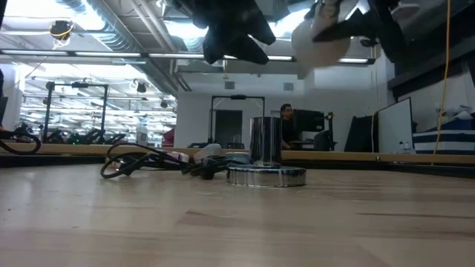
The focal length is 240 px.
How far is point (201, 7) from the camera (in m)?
0.29
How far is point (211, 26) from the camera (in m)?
0.31
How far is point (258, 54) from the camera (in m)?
0.31
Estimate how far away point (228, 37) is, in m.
0.32
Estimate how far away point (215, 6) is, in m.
0.25
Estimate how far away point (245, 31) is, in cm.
26.7
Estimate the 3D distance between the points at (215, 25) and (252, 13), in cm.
7.4
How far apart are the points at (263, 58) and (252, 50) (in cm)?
1.9
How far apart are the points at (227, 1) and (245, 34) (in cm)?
6.9
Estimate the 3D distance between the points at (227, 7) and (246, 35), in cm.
6.8
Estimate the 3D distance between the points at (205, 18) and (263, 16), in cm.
8.4
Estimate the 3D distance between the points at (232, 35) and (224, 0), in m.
0.07
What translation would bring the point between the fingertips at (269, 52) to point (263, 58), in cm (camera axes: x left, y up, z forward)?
0.5, -0.3, 1.7
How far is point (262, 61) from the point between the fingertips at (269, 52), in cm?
1.9
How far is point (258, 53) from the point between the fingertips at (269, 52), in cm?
2.3
